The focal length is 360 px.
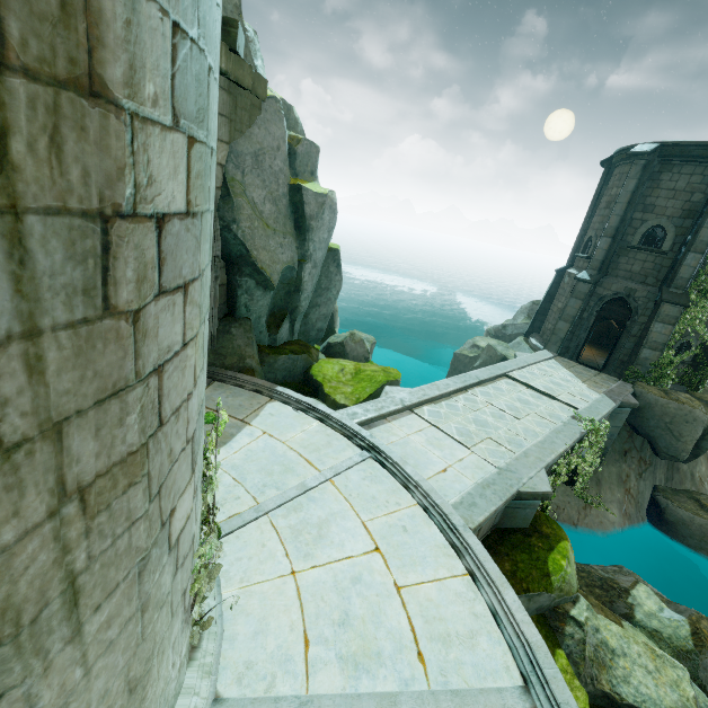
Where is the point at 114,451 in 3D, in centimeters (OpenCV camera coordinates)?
(-112, 46, 169)

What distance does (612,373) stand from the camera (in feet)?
56.6

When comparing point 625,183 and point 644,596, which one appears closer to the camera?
point 644,596

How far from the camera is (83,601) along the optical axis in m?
1.74

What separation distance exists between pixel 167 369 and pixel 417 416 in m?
8.87

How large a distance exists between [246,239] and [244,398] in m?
4.05

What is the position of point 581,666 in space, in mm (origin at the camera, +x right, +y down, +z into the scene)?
(4214, 5808, 6677)

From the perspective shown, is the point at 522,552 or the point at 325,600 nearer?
the point at 325,600

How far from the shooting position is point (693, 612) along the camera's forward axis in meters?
9.29

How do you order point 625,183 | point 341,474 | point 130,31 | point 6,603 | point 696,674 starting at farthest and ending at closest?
point 625,183, point 696,674, point 341,474, point 6,603, point 130,31

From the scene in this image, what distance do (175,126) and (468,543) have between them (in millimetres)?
6708

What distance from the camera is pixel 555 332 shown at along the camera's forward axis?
60.9ft

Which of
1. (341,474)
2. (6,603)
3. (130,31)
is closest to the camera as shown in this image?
(130,31)

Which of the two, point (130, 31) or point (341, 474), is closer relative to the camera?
point (130, 31)

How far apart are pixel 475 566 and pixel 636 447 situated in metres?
14.7

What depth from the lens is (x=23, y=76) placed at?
3.21ft

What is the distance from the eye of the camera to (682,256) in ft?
49.4

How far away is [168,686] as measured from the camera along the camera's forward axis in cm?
316

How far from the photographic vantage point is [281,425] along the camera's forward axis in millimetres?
8431

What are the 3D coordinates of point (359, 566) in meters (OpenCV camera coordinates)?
(0.08, 3.24, 5.49)

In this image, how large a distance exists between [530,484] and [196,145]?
28.5ft

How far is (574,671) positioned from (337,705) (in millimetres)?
5478

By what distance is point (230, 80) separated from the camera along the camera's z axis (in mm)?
7953
